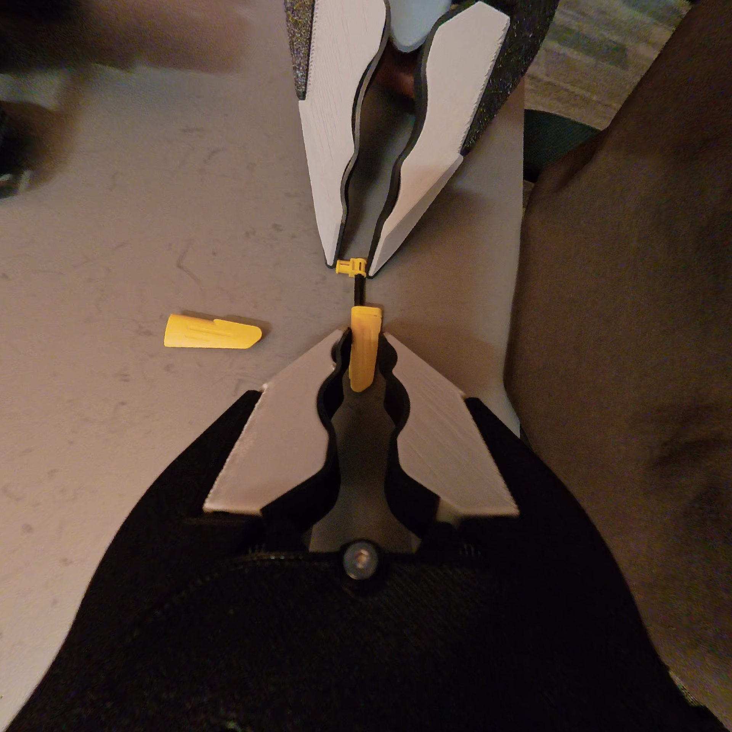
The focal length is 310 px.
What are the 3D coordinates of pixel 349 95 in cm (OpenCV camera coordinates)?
(-0.6, -10.2, 11.6)

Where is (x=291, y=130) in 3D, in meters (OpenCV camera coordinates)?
(-0.042, -0.134, 0.174)

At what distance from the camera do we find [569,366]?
0.144m

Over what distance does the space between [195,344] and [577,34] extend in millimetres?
2415

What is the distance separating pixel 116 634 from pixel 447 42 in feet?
0.590

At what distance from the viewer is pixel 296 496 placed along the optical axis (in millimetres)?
66

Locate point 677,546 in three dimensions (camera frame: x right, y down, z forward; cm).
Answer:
(10.8, 6.3, 10.6)

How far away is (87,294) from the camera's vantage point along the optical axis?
133mm

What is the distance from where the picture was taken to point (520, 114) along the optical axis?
0.708 ft

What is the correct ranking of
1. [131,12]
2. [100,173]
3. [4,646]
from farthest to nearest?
[131,12] > [100,173] > [4,646]

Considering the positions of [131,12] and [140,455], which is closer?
[140,455]

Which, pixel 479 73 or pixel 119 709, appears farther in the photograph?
pixel 479 73

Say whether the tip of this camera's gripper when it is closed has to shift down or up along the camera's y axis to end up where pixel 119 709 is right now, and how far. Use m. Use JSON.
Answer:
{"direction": "down", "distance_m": 0.057}

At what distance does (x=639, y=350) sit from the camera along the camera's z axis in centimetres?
12.8

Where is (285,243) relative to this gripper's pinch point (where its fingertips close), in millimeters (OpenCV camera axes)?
(-41, -48, 5)

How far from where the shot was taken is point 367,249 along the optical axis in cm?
16.7

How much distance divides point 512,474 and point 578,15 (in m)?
2.564

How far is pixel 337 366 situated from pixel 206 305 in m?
0.078

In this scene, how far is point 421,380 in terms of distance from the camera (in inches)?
4.00

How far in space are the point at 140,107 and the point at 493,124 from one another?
211mm

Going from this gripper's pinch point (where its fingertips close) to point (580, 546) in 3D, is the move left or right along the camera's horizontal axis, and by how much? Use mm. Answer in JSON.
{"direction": "right", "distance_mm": 40}

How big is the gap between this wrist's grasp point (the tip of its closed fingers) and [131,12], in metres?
0.222

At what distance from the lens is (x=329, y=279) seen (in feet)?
0.520

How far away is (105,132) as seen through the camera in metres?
0.151

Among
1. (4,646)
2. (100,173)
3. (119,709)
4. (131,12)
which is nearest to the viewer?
(119,709)

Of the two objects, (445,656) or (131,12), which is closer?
(445,656)

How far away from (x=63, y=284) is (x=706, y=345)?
25.8 cm
